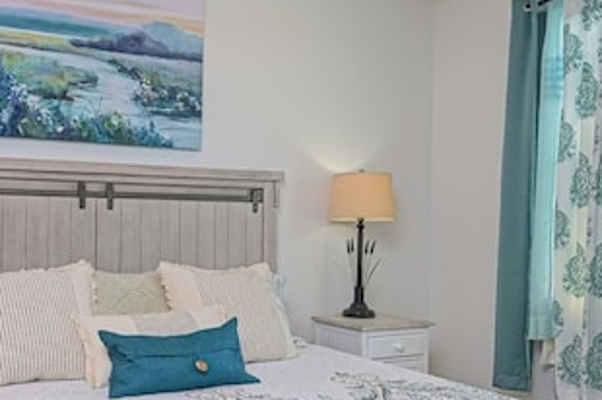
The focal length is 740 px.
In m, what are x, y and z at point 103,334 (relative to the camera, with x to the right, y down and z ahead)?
(-0.71, 0.48, 2.59)

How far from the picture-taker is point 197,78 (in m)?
3.89

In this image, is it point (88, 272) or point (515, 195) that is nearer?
point (88, 272)

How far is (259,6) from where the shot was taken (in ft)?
13.6

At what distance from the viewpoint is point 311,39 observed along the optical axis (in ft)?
14.3

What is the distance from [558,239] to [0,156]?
280cm

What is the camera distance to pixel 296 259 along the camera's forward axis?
14.0 ft

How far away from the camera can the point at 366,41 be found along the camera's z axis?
460 cm

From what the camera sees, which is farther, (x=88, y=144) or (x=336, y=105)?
(x=336, y=105)

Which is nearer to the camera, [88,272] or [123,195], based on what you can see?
[88,272]

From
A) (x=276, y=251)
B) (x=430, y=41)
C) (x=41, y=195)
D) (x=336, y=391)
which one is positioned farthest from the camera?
(x=430, y=41)

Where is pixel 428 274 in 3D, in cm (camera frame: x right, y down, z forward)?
(80, 48, 483)

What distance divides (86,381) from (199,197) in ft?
4.69

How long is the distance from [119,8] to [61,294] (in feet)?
5.06

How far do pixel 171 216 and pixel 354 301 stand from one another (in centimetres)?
120

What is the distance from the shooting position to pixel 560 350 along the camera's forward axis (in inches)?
153

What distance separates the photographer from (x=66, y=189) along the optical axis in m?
3.46

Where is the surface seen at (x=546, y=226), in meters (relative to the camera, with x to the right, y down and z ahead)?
(1.30, 0.14, 4.08)

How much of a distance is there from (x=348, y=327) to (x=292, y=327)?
1.54 ft

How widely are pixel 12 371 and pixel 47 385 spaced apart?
134 mm

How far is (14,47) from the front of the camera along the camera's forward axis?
3.35 meters

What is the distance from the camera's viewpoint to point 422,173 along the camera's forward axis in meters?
4.85

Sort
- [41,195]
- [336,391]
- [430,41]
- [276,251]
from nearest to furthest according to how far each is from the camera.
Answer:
[336,391], [41,195], [276,251], [430,41]
